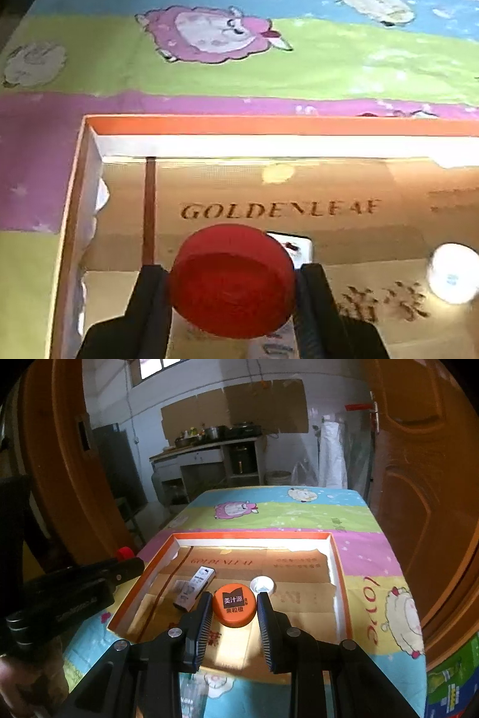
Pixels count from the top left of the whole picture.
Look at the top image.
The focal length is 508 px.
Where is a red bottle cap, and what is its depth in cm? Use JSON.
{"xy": [231, 281], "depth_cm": 11.1}
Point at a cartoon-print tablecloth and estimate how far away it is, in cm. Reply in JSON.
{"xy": [280, 58], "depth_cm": 40.9}
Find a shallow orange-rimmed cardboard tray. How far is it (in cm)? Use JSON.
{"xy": [306, 124], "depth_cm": 29.7}
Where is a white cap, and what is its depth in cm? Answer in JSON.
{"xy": [458, 274], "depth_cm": 23.3}
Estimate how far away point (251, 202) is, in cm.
28.1
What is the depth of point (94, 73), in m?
0.37
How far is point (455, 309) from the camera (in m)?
0.23
